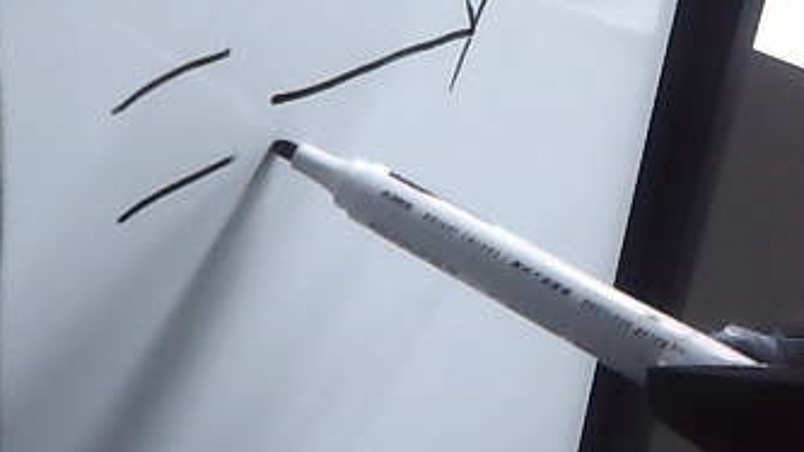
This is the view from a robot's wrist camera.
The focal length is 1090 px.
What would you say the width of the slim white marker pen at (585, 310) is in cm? 1.4
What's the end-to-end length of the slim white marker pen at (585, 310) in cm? 10.9
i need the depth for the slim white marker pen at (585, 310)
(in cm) 23.1
